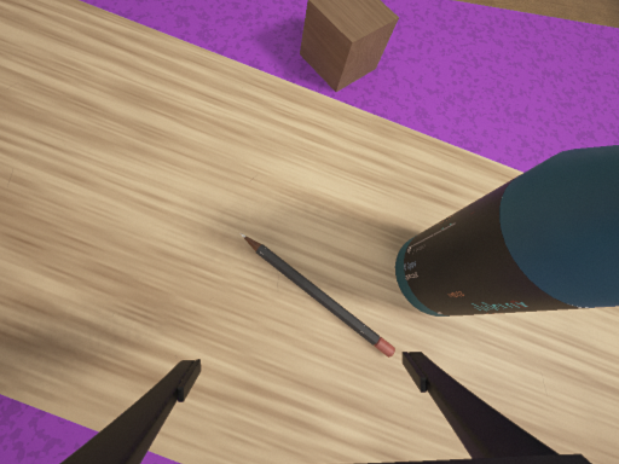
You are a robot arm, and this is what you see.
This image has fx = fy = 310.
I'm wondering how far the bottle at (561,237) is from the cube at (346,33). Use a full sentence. The real-world distance between the cube at (346,33) and the bottle at (561,237) is approximately 20.2 centimeters.
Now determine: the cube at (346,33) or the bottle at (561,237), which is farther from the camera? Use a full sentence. Comparing how far the cube at (346,33) and the bottle at (561,237) are from the camera, the farther is the cube.
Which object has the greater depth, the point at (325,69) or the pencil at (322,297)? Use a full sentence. Between the pencil at (322,297) and the point at (325,69), the one that lies farther from the camera is the point at (325,69).
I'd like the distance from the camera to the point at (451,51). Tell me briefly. The point at (451,51) is at a depth of 31.3 centimeters.
